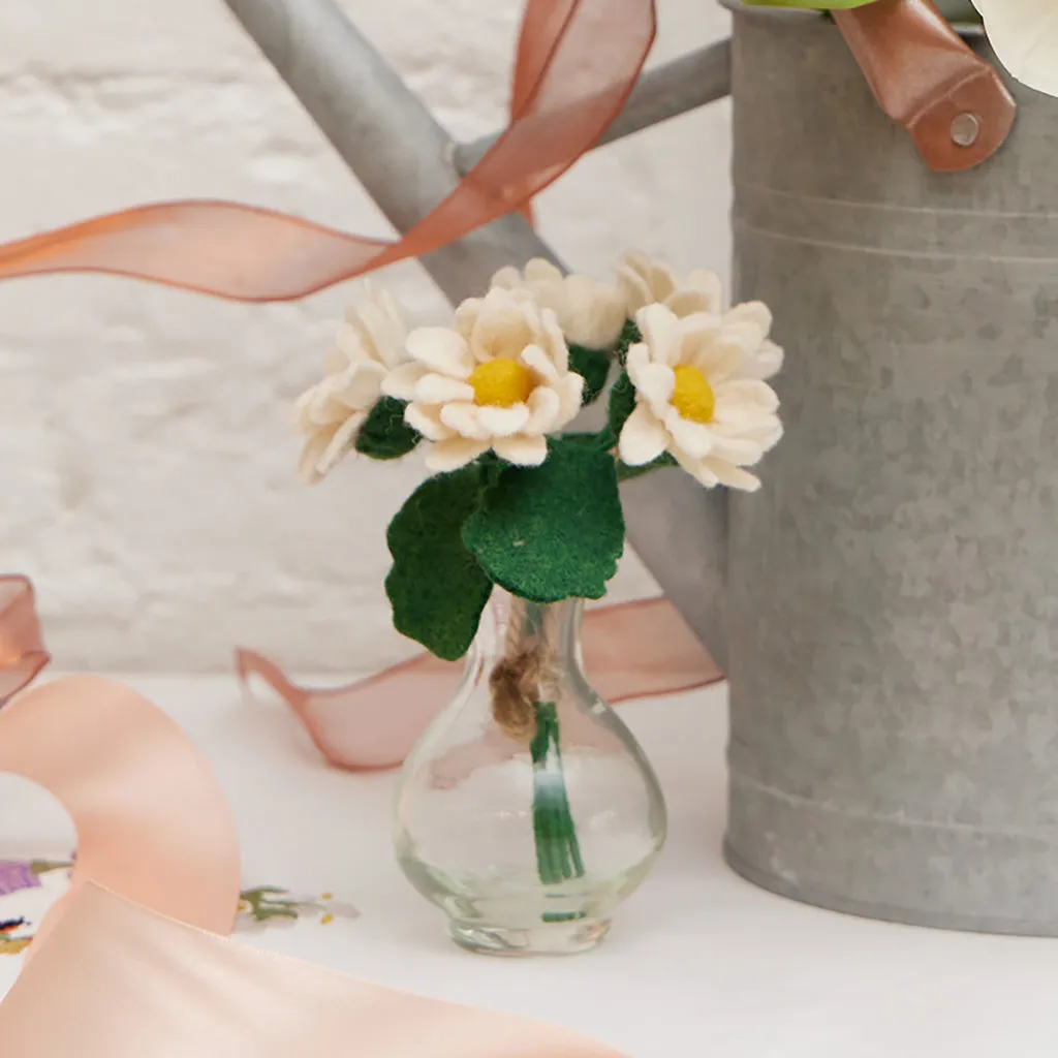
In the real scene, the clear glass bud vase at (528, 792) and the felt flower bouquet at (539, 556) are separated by 0.068m, point to point.
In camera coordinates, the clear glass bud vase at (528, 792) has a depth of 0.646m.
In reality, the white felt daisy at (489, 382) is 0.038m wide.
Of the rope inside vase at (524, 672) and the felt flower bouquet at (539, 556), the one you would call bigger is the felt flower bouquet.
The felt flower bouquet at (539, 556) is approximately 0.101m in width.
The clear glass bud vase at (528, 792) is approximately 0.060m in width.
